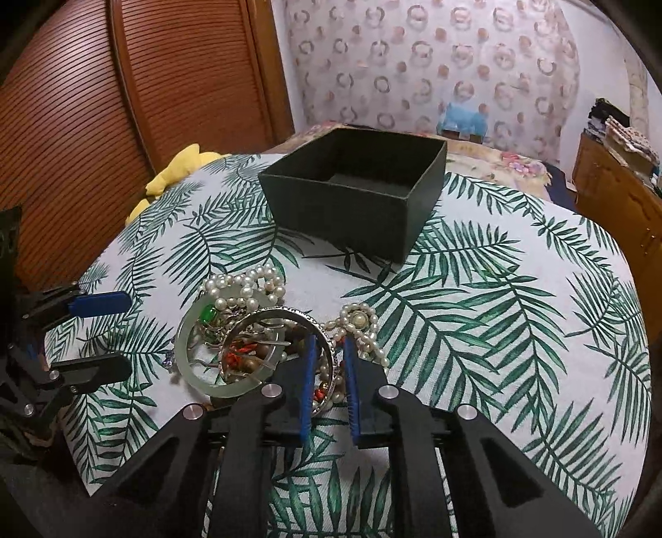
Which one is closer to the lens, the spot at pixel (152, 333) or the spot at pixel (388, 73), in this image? The spot at pixel (152, 333).
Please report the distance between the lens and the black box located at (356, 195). 0.155 m.
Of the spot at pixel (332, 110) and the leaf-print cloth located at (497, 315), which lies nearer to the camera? The leaf-print cloth located at (497, 315).
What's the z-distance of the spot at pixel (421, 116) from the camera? 1.584 m.
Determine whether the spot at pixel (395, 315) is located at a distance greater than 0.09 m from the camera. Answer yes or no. Yes.
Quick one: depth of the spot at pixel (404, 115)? 1.635 m.
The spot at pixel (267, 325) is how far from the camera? 0.138 m.
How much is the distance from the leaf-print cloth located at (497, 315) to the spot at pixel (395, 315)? 0.070 m.
